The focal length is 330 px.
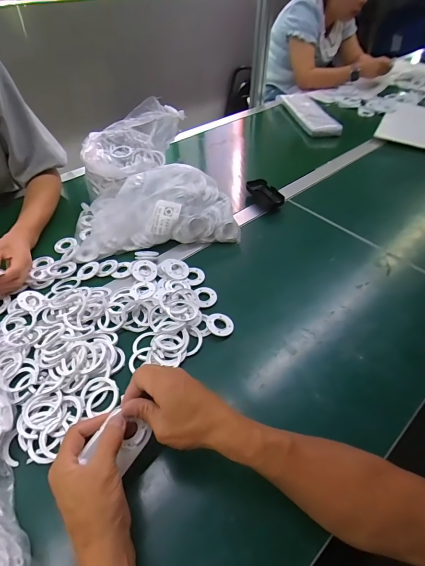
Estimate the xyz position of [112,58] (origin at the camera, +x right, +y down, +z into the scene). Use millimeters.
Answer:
(-590, -1329, 1918)

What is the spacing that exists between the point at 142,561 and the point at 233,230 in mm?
529

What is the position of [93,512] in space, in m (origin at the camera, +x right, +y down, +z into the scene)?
(-0.109, 0.211, 0.299)

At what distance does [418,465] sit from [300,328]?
1085mm

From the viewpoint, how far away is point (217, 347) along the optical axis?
0.509m

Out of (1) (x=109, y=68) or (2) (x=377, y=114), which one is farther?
(1) (x=109, y=68)

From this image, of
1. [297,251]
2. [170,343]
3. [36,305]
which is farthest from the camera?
[297,251]

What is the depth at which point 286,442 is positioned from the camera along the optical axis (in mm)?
327

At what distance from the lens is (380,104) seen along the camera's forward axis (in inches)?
46.60

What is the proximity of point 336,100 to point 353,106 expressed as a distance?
0.307 feet

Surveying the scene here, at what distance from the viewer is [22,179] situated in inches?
28.61

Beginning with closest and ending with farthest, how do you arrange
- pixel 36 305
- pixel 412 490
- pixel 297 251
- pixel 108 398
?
pixel 412 490, pixel 108 398, pixel 36 305, pixel 297 251

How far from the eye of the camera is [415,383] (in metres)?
0.499

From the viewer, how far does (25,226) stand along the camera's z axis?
2.064 feet

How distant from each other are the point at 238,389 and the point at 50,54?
7.216 ft

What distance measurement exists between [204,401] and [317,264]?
402mm

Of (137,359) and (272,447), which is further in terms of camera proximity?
(137,359)

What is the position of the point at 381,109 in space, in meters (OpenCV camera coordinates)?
(0.594, -0.611, 1.142)

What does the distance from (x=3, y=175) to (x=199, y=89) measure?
162.9 centimetres

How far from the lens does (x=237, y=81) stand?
2080 millimetres

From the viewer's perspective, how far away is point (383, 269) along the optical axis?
622 mm

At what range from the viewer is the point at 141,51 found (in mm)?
1902

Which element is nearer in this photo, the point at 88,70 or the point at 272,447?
the point at 272,447
